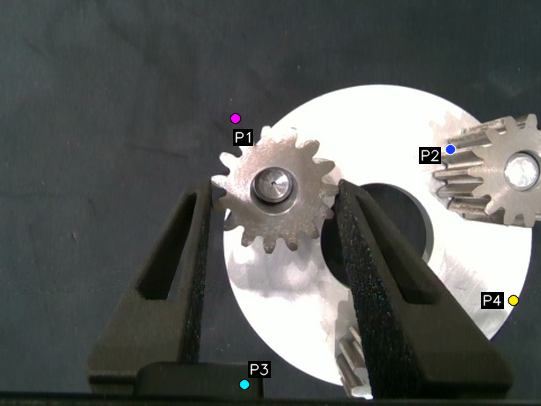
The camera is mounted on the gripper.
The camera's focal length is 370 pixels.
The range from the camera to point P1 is 17.1 cm.
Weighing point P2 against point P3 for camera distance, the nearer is point P3.
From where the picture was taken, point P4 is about 17.3 cm away.
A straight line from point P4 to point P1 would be 15.1 cm long.
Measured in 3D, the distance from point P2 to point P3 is 14.8 cm.
